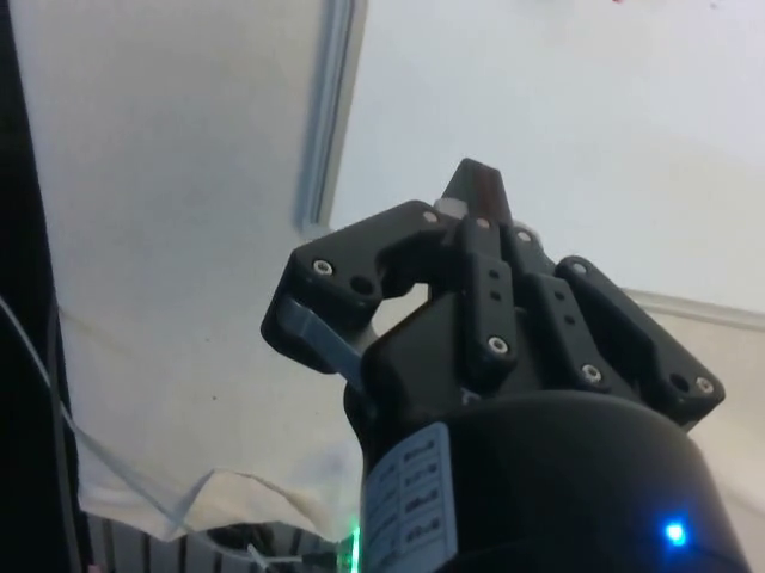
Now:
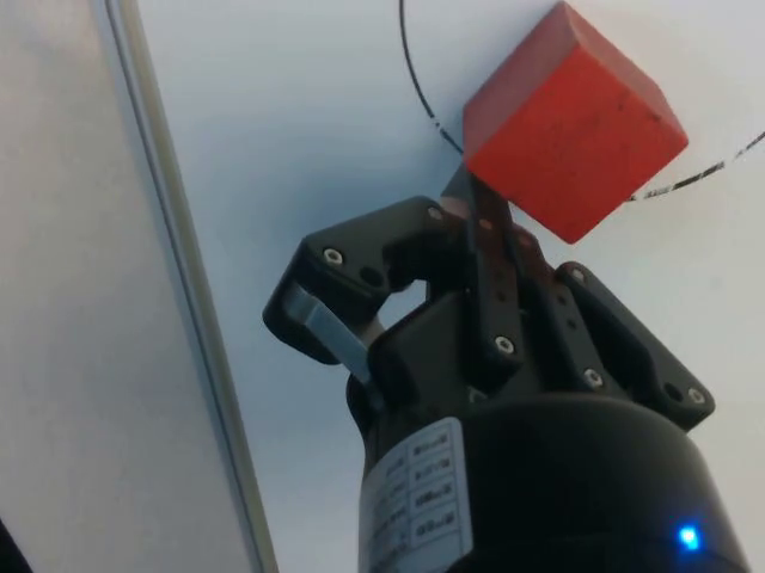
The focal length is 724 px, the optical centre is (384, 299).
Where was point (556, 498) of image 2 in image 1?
on the gripper
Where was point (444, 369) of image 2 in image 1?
moved
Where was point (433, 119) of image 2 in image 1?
out of view
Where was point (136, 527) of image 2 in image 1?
[166, 23]
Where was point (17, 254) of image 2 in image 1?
out of view
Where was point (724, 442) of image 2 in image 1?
out of view
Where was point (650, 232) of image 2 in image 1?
out of view
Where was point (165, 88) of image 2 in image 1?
out of view
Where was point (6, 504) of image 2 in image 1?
out of view
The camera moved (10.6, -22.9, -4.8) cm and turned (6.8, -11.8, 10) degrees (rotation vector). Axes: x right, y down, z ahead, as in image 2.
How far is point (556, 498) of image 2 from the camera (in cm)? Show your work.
In image 1: it moves with the camera, so can't triangulate
Estimated depth ≈ 10.2 cm
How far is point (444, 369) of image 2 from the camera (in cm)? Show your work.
In image 1: it moved, so can't triangulate
Estimated depth ≈ 14.2 cm
